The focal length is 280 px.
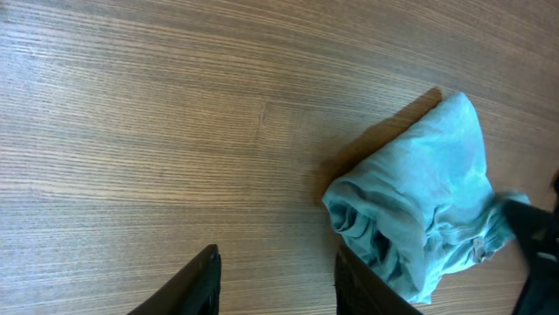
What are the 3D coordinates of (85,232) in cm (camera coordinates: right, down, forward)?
(-15.8, 6.0, 22.7)

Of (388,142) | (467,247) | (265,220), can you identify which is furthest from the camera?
(467,247)

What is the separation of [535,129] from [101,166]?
0.515m

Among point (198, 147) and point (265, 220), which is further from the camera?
point (265, 220)

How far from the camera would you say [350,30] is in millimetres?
253

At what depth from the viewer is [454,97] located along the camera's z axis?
0.973 ft

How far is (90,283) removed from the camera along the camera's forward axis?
241 mm

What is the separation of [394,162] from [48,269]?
12.47 inches

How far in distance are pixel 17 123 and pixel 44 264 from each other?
0.114m

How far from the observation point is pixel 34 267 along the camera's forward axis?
0.730 ft

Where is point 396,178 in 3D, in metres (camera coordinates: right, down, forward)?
(0.115, 0.019, 0.277)

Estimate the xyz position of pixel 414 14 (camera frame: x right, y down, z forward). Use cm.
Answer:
(12.9, -13.8, 27.0)

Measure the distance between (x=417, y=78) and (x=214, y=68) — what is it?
206mm

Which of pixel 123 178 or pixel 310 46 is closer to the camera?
pixel 123 178

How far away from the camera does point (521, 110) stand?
36.1cm

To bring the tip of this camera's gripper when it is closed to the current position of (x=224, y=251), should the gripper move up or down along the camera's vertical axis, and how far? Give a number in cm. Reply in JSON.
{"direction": "down", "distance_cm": 5.7}

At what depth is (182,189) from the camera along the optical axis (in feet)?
0.801

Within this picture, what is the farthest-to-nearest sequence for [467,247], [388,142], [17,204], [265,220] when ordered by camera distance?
[467,247] → [388,142] → [265,220] → [17,204]

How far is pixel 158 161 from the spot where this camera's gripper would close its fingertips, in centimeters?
17.0

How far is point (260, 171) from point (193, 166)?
0.060 metres

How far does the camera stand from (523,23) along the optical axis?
31.9 cm

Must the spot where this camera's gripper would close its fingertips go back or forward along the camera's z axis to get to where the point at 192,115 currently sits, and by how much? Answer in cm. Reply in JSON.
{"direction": "forward", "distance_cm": 13.4}

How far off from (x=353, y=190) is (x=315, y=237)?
74 mm

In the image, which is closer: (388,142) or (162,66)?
(162,66)

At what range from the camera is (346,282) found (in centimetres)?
7.9

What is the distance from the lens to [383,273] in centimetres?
27.2

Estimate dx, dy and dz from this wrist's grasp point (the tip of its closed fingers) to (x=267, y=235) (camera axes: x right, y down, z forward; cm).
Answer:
(-1.1, 4.4, 19.1)
